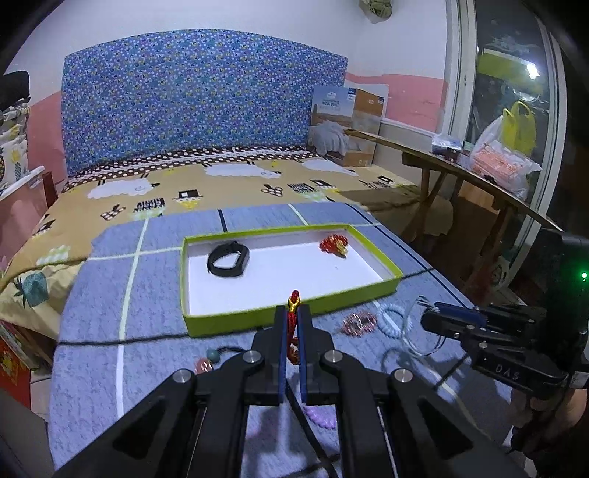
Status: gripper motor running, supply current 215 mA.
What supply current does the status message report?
215 mA
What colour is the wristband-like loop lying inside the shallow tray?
Black
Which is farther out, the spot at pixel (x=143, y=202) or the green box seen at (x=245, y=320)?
spot at pixel (x=143, y=202)
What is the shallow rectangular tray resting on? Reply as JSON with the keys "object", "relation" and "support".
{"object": "shallow tray", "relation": "on", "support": "blue cloth"}
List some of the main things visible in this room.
Bed, headboard, shallow tray, bracelets, cardboard box, wooden table, plastic bags, robot grippers
